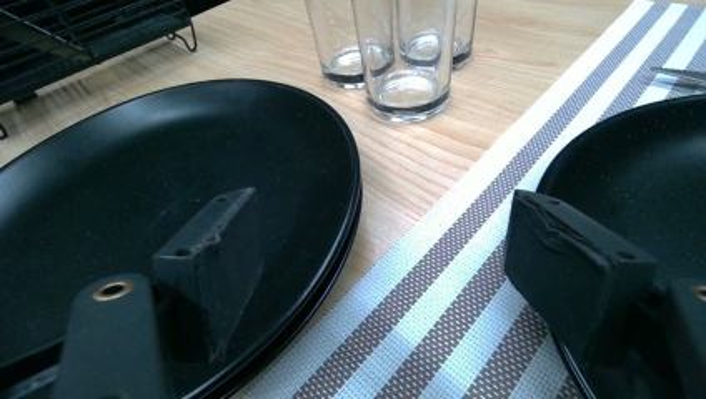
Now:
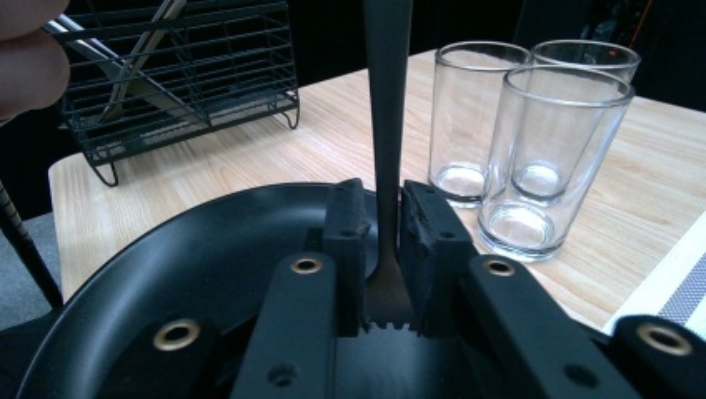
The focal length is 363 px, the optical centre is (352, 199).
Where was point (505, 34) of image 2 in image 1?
out of view
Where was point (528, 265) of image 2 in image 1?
[415, 124]
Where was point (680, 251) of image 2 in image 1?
[559, 86]
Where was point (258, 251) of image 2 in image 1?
[141, 159]
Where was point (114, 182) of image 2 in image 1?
[2, 135]
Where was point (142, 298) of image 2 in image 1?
[19, 219]
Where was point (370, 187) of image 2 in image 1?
hidden
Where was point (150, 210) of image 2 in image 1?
hidden
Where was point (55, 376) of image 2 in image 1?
out of view
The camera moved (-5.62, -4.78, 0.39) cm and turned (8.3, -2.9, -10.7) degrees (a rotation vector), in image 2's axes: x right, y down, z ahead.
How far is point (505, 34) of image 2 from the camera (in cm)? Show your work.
Match in image 1: out of view, so can't triangulate
Depth by eye ≈ 129.4 cm
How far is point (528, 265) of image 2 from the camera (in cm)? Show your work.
Match in image 1: (415, 124)
Lens distortion: small
Corrected for the turn = (415, 124) rotated by (-8.3, 2.9, 10.7) degrees = (441, 191)
Shift in x = 441 - 528 = -87 px
Pixels from centre = 441 - 352 = 89 px
Depth = (focal length * move right - pixels from centre * move ahead) / shift = (363 * (-5.62) - 89 * 0.39) / (-87) = (-2040.06 - 34.71) / (-87) = -2074.77 / (-87) = 23.8 cm
